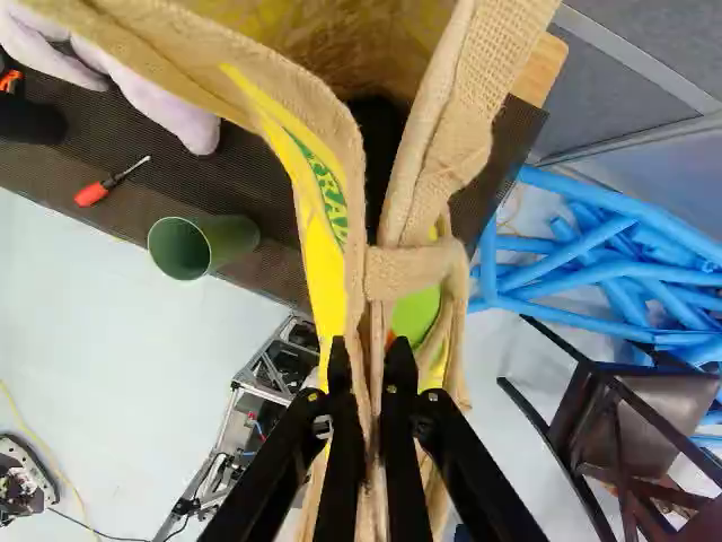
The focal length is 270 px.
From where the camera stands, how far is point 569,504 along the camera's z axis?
1509 mm

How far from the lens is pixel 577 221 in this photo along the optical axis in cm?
101.2

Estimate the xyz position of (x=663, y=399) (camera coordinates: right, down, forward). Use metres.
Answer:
(0.925, 0.370, 0.812)

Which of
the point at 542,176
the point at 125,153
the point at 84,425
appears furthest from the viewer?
the point at 84,425

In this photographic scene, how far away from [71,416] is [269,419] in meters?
1.564

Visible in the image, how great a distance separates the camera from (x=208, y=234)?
35.5 cm

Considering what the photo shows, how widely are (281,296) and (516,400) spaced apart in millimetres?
1131

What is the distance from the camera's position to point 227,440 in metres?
0.820

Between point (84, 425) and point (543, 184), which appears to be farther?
point (84, 425)

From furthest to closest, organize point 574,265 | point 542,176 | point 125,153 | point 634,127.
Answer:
point 574,265
point 542,176
point 634,127
point 125,153

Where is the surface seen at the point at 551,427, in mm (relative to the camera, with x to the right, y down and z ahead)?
(637, 514, 935)

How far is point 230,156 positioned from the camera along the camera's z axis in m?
0.475

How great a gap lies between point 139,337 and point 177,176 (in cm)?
123.4

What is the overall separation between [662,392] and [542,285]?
0.476m

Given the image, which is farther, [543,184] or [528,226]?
[528,226]

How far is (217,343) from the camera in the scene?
4.286ft

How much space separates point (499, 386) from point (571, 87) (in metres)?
1.220

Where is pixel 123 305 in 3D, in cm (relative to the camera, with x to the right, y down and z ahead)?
(-118.8, 11.3, 127.2)

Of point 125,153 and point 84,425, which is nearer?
point 125,153

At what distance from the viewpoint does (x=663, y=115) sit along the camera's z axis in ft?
1.620

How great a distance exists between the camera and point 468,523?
3.68 inches

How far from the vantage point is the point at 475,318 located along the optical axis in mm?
1230

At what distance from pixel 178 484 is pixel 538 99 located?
237.0 centimetres
